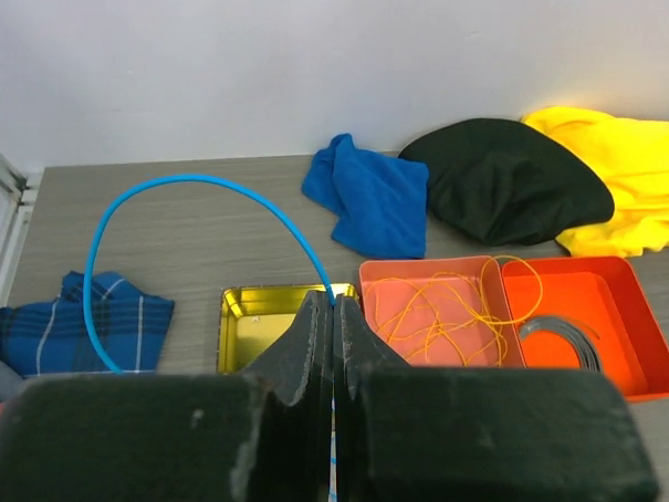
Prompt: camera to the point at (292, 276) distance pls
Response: About 60.5 cm

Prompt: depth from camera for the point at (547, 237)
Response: About 59.6 cm

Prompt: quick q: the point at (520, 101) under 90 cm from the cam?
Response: Yes

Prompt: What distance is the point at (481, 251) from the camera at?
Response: About 63.2 cm

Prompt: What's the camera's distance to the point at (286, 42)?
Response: About 52.7 cm

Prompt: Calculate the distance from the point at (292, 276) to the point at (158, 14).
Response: About 35.3 cm

